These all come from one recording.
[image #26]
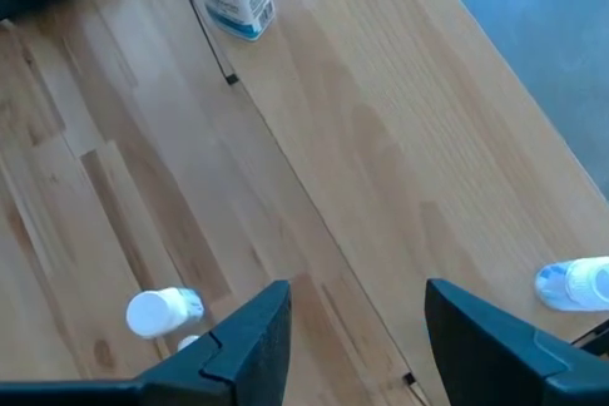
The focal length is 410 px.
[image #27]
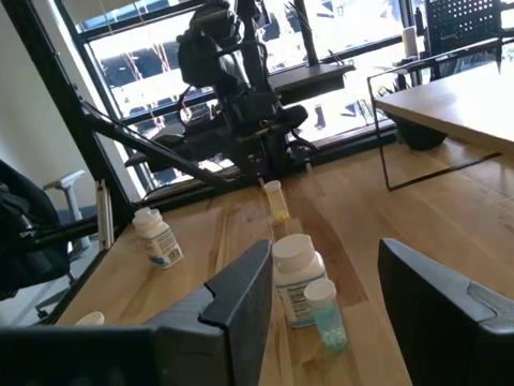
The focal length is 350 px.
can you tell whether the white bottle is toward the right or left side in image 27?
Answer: left
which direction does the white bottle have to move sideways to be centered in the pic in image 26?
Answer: left
